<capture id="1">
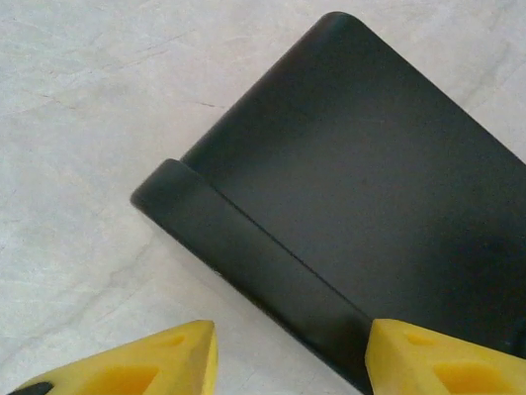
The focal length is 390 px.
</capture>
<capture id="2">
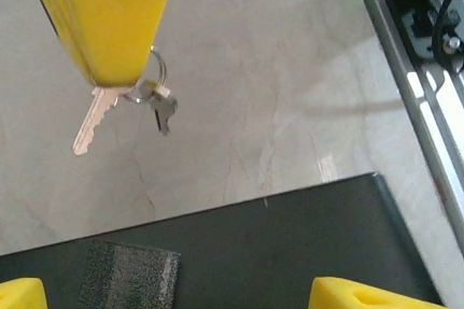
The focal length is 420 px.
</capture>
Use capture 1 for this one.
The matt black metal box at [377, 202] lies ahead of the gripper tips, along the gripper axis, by 0.024 m.
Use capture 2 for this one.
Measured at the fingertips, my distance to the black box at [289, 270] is 0.073 m.
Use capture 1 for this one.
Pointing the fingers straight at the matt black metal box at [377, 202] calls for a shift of 0.022 m right and 0.025 m up.
